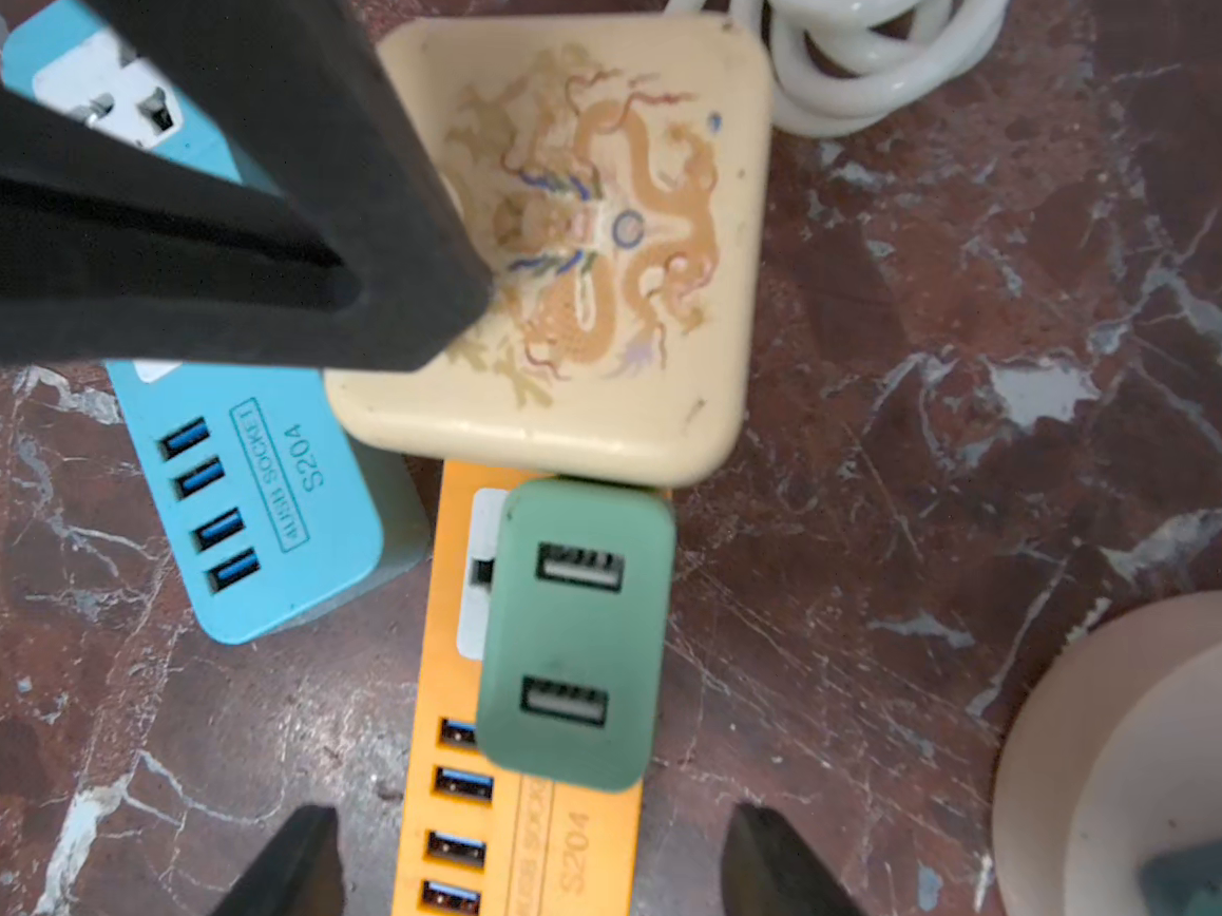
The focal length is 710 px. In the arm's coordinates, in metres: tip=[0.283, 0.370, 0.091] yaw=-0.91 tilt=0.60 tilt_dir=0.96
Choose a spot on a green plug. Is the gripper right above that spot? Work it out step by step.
Green plug: at (578, 632)
Spot straight below the gripper: (599, 688)
Offset right in the picture ≈ 0.005 m (as if seen from straight overhead; perspective puts the point's pixel left of the landing spot)
Offset up in the picture ≈ 0.024 m
Picture right, in the arm's axes = (cos(yaw), sin(yaw)) = (cos(-0.91), sin(-0.91)) = (0.614, -0.790)
Picture up, in the arm's axes = (-sin(yaw), cos(yaw)) = (0.790, 0.614)
Move = offset right · picture right + offset up · picture up = 0.005 · (0.614, -0.790) + 0.024 · (0.790, 0.614) = (0.022, 0.011) m
New position = tip + move = (0.283, 0.370) + (0.022, 0.011) = (0.305, 0.381) m
Length of the move = √(0.022² + 0.011²) = 0.025 m
Lined up (within 0.02 m)? 0.025 ≥ 0.02, so no
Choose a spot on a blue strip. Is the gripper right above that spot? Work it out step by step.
Blue strip: at (253, 504)
Spot straight below the gripper: (599, 688)
Offset right in the picture ≈ -0.075 m
Offset up in the picture ≈ 0.041 m
Picture right, in the arm's axes = (cos(yaw), sin(yaw)) = (cos(-0.91), sin(-0.91)) = (0.614, -0.790)
Picture up, in the arm's axes = (-sin(yaw), cos(yaw)) = (0.790, 0.614)
Move = offset right · picture right + offset up · picture up = -0.075 · (0.614, -0.790) + 0.041 · (0.790, 0.614) = (-0.014, 0.084) m
New position = tip + move = (0.283, 0.370) + (-0.014, 0.084) = (0.269, 0.454) m
Length of the move = √((-0.014)² + 0.084²) = 0.085 m
Lined up (within 0.02 m)? 0.085 ≥ 0.02, so no
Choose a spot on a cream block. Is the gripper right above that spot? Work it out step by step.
Cream block: at (594, 229)
Spot straight below the gripper: (599, 688)
Offset right in the picture ≈ 0.009 m
Offset up in the picture ≈ 0.072 m
Picture right, in the arm's axes = (cos(yaw), sin(yaw)) = (cos(-0.91), sin(-0.91)) = (0.614, -0.790)
Picture up, in the arm's axes = (-sin(yaw), cos(yaw)) = (0.790, 0.614)
Move = offset right · picture right + offset up · picture up = 0.009 · (0.614, -0.790) + 0.072 · (0.790, 0.614) = (0.062, 0.037) m
New position = tip + move = (0.283, 0.370) + (0.062, 0.037) = (0.345, 0.407) m
Length of the move = √(0.062² + 0.037²) = 0.072 m
Lined up (within 0.02 m)? 0.072 ≥ 0.02, so no
